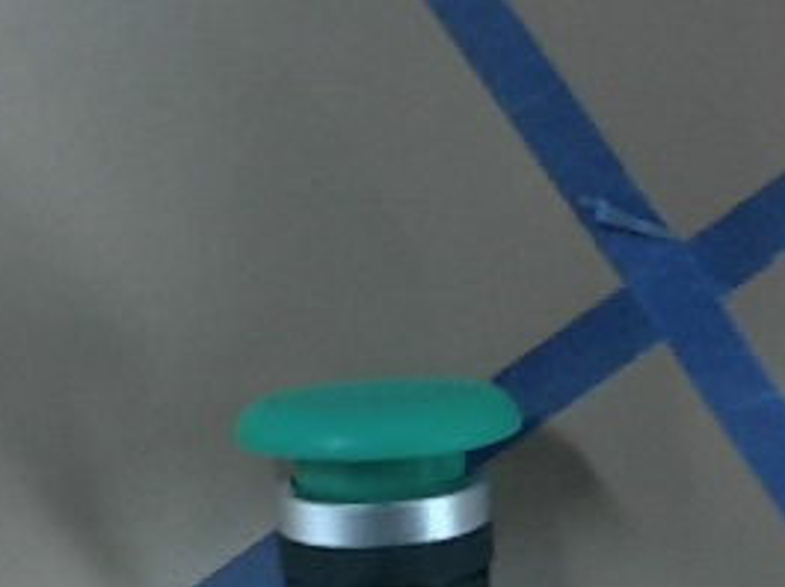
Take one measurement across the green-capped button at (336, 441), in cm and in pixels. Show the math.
Real size: about 3.5 cm
Opposite edges: (238, 441), (502, 441)
Size in pixels = 502 - 238 = 264 px
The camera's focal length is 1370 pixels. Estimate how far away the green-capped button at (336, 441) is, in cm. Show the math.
Depth = focal length * real size / size in pixels = 1370 * 3.5 / 264 = 18.2 cm
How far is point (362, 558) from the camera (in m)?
0.178
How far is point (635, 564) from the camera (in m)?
0.207
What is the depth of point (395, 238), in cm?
20.6
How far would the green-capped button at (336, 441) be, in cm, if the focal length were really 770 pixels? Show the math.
Depth = focal length * real size / size in pixels = 770 * 3.5 / 264 = 10.2 cm
